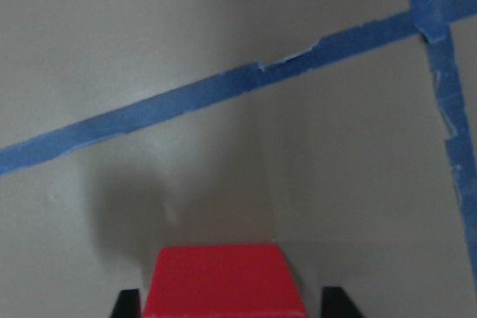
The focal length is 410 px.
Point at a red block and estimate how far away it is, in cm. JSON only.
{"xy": [225, 308], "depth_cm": 12.1}
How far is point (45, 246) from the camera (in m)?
0.17
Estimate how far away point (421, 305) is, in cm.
17.3
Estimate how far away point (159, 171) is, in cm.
16.0
